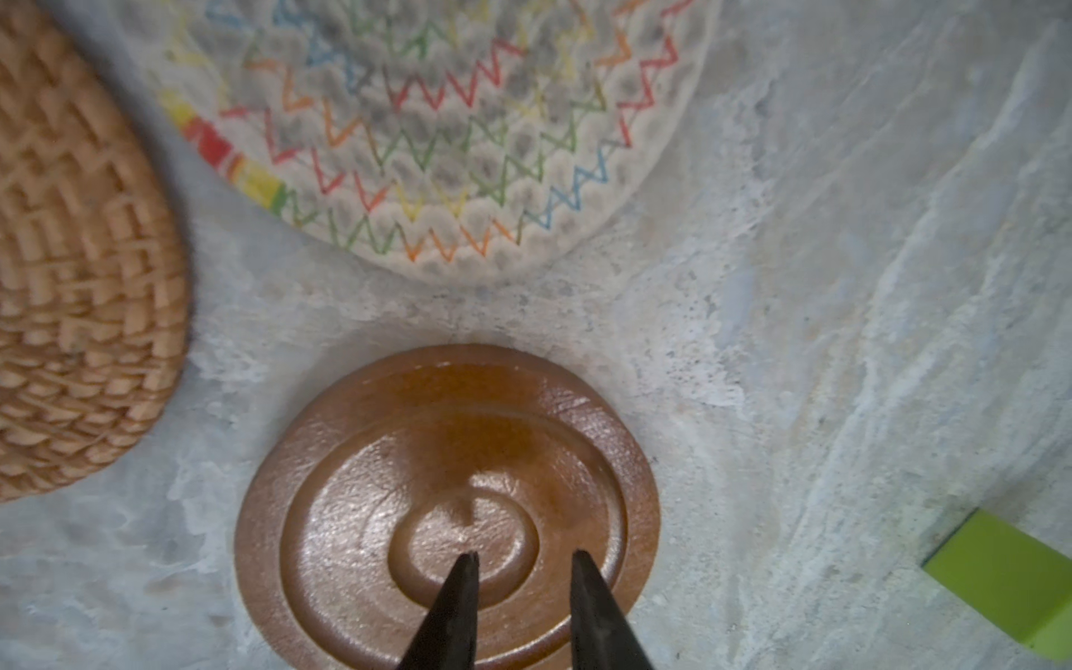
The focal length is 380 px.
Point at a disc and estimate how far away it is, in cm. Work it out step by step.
Position in the image: (448, 465)
Edge pixels: (242, 506), (660, 506)
Span in the image = 660 - 242 = 418 px
Physical span ≈ 10.8 cm
Distance from the camera = focal length * physical span / span in the image = 380 * 10.8 / 418 = 9.8 cm
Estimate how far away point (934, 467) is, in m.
0.130
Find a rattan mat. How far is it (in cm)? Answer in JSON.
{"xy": [76, 289], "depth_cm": 7.1}
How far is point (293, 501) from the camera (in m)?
0.090
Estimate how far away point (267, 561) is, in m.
0.094
